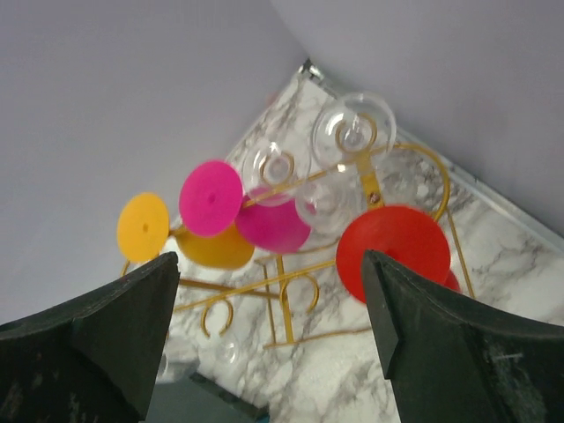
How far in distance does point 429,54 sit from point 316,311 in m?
0.429

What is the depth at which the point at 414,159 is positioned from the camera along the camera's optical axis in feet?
1.924

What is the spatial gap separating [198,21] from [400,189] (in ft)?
1.421

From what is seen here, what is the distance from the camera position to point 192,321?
72.4cm

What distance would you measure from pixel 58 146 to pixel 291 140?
1.355ft

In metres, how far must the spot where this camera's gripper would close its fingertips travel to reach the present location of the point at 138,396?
0.069

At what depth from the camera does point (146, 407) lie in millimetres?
113

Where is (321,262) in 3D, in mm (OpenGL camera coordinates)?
(66, -86, -622)

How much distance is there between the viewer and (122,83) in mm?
545

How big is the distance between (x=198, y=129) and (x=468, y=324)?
0.689m

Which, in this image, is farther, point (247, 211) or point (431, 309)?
point (247, 211)

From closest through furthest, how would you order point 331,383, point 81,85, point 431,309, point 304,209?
point 431,309 < point 304,209 < point 81,85 < point 331,383

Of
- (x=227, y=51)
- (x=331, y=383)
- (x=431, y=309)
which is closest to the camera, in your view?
(x=431, y=309)

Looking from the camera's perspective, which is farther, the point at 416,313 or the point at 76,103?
the point at 76,103

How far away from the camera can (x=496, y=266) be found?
497 mm

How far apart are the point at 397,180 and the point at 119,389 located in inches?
22.12

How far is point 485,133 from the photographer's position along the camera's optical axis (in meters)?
0.419

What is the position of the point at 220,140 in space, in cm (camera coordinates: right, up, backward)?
(-13.9, 15.9, -74.9)

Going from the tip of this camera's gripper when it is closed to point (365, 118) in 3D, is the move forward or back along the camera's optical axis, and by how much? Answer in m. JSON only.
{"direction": "forward", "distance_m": 0.124}

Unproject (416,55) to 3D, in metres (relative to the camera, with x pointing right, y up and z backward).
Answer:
(0.149, 0.179, -0.387)

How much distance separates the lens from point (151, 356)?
11.7 centimetres

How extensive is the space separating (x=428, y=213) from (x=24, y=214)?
26.84 inches

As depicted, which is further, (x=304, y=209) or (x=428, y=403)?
(x=304, y=209)

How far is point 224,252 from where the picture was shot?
0.442 metres

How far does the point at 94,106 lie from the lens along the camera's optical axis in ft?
1.782

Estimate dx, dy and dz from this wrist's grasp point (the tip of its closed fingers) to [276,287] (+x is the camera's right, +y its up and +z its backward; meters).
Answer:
(-0.010, -0.120, -0.503)

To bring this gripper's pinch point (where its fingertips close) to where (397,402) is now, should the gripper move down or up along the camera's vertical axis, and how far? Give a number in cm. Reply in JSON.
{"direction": "down", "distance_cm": 3.9}
